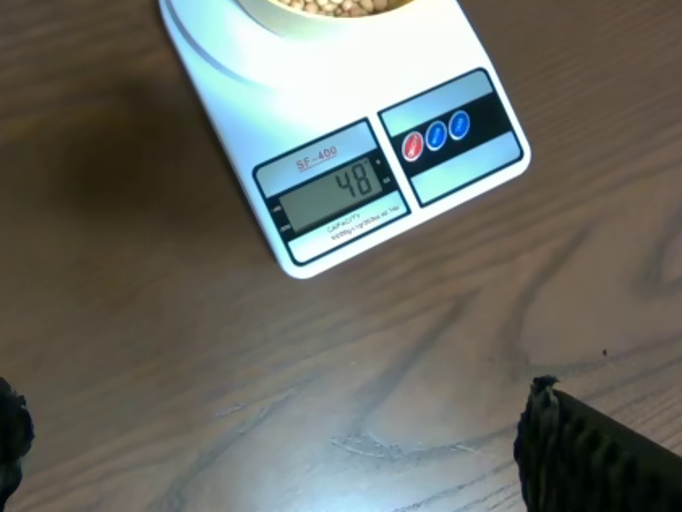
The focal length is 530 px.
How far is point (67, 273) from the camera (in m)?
0.271
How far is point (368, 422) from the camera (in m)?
0.271
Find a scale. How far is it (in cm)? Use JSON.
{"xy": [363, 119], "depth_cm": 27.4}
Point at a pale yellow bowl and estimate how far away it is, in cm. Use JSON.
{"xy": [316, 28], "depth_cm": 22.5}
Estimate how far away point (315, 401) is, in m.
0.270
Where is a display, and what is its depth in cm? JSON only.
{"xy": [349, 183], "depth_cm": 27.1}
